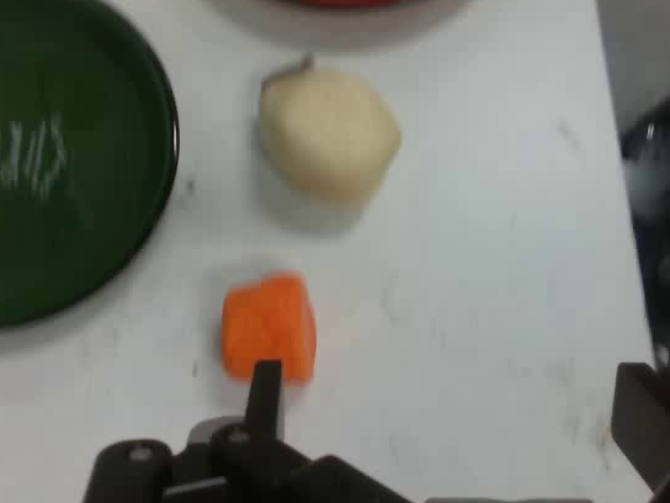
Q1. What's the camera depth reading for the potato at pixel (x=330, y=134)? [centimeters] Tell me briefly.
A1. Depth: 42.3cm.

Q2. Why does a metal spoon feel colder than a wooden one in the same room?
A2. Metal conducts heat away from your hand faster than wood does.

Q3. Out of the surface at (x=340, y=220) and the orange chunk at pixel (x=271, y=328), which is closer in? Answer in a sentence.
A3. The closer one is the orange chunk at pixel (x=271, y=328).

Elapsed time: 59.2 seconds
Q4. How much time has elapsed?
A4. 59.2 seconds

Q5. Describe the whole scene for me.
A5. A white surface holds an orange chunk and a pale, roundish lump with a darker bit at its top. Part of a dark green dish is on the left, and the edge of something red shows at the top. Black gripper parts come in along the bottom and right, with dark objects beyond the surface at the right.

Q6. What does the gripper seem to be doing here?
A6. It seems to be getting ready to pick up one of the items on the table, though which one isn't certain.

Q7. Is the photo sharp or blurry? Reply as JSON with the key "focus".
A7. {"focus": "blurry"}

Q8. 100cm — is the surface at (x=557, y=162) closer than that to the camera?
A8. Yes.

